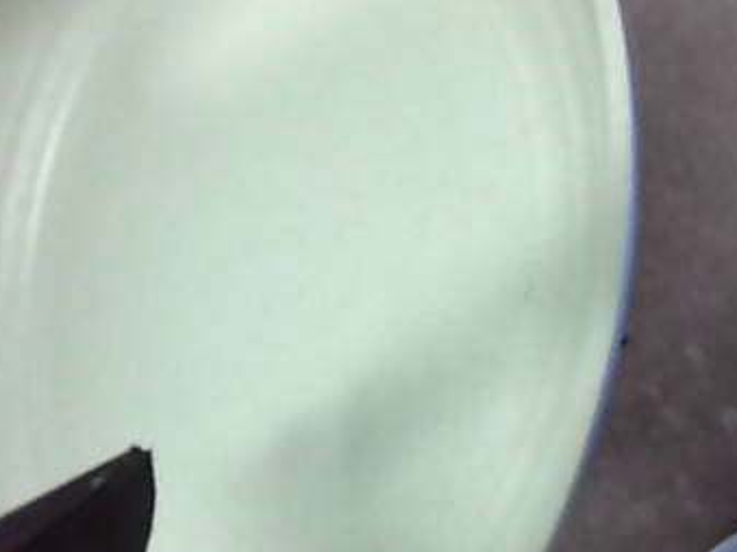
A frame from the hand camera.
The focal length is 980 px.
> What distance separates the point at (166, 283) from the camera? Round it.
23 centimetres.
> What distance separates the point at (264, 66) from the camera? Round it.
21 centimetres.
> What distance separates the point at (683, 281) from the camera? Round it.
34 centimetres.
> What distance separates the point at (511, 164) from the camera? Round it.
16 centimetres.
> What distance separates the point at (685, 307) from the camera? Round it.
34 centimetres.
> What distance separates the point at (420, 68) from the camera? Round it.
18 centimetres.
